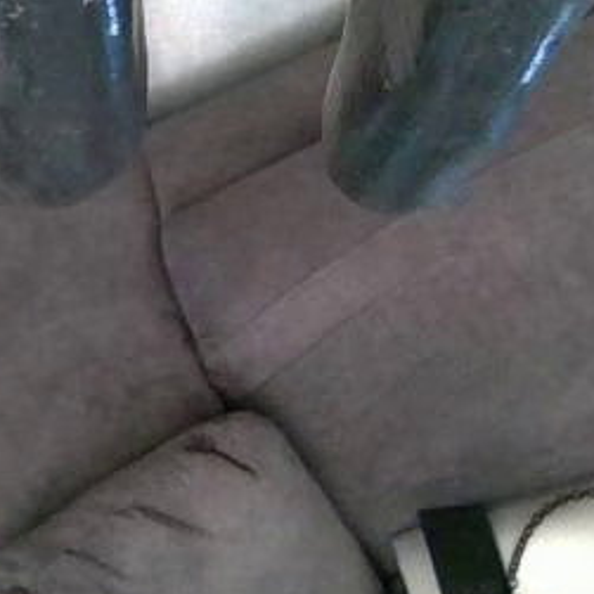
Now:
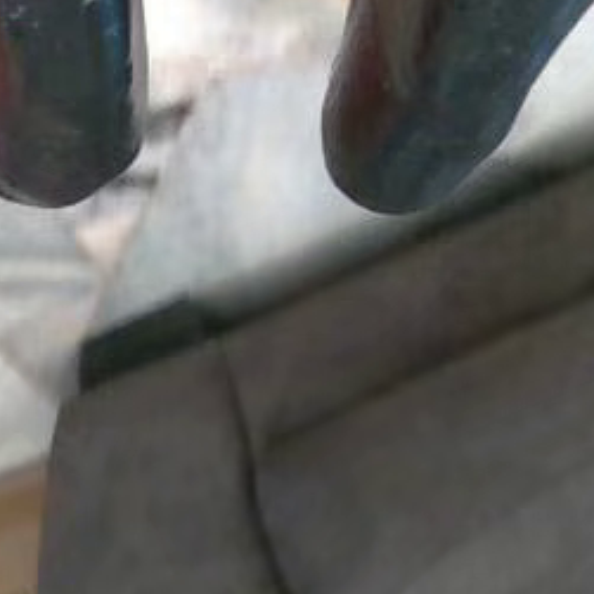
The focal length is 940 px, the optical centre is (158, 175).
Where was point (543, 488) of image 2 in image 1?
[397, 216]
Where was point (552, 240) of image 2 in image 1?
hidden
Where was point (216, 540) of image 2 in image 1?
[125, 287]
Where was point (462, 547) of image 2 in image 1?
[328, 266]
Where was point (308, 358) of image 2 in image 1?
[213, 141]
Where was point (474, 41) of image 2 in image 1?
on the gripper
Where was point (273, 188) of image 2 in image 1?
out of view
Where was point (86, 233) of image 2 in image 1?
hidden
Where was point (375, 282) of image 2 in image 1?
[275, 79]
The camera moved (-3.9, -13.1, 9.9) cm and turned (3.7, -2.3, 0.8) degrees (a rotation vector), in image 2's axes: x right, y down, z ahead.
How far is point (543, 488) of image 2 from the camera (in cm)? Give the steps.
In image 1: (397, 216)
Lens distortion: small
Corrected for the turn = (397, 216) rotated by (-3.7, 2.3, -0.8) degrees = (440, 274)
Parallax in y = 274 − 488 = -214 px
Pixels from centre = 274 − 175 = 99 px
Depth = (focal length × move down − pixels from centre × move ahead) / parallax = (940 × (-13.1) − 99 × 9.9) / (-214) = (-12314 − 980.1) / (-214) = -13294.1 / (-214) = 62.1 cm
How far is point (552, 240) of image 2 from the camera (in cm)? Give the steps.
In image 1: hidden, so can't triangulate
Estimated depth ≈ 79.4 cm
